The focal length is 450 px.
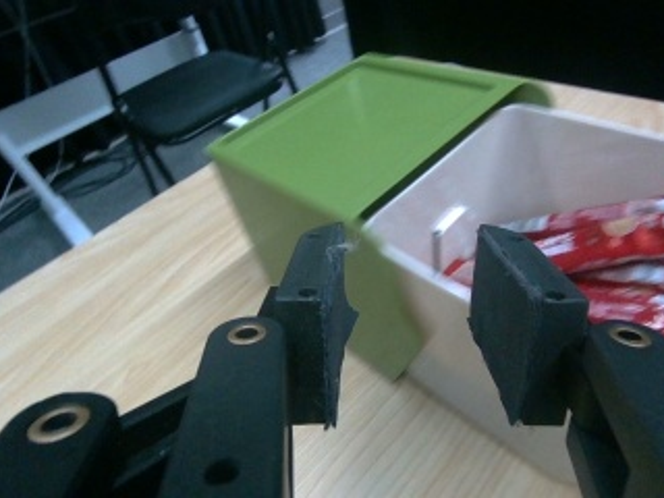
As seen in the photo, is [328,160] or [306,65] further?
[306,65]

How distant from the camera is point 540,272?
3.10 inches

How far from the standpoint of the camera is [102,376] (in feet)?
1.065

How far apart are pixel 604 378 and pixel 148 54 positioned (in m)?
1.930

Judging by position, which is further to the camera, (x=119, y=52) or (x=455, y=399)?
(x=119, y=52)

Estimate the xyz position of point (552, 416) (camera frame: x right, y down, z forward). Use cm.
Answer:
(3.8, 2.9, 7.5)

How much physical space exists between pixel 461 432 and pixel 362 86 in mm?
214

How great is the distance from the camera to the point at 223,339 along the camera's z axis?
7.2 cm

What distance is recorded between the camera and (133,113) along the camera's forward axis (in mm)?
1186

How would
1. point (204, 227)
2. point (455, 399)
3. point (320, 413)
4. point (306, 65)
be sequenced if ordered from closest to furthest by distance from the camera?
point (320, 413) → point (455, 399) → point (204, 227) → point (306, 65)

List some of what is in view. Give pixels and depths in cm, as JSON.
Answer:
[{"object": "green sleeve", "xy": [366, 133], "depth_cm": 24.1}, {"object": "white drawer", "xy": [594, 156], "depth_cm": 22.5}]

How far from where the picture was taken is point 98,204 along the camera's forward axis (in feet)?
5.960

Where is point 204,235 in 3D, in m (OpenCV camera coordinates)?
(-0.113, -0.012, 0.413)

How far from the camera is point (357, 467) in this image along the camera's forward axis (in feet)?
0.783

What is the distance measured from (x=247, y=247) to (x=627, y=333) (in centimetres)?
34.0

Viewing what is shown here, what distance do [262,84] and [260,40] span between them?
3.246ft

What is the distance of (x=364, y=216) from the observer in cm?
19.3

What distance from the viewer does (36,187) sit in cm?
168.4
